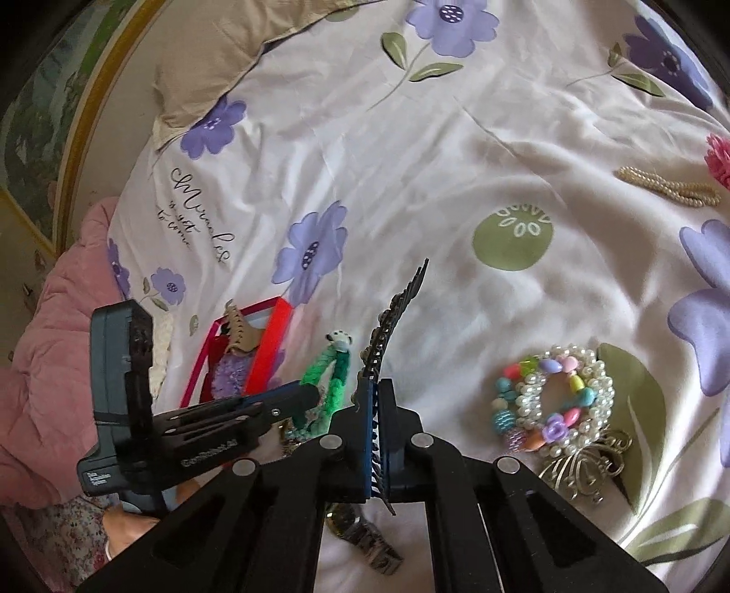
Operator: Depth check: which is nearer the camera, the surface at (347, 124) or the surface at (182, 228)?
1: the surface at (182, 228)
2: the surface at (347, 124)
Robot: 2
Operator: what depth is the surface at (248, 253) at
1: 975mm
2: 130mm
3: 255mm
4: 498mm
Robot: 4
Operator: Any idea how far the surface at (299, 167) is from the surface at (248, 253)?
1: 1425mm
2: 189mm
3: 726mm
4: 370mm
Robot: 2
